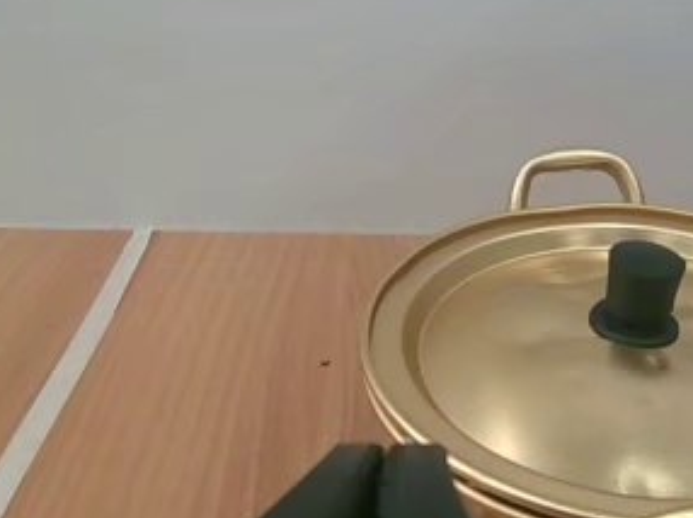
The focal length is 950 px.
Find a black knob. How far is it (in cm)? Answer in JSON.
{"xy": [648, 272], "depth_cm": 27.4}
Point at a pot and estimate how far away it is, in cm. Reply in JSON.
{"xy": [669, 400], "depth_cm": 25.9}
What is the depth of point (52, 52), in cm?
44.2
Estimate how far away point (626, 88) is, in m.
0.463
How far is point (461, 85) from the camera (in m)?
0.459
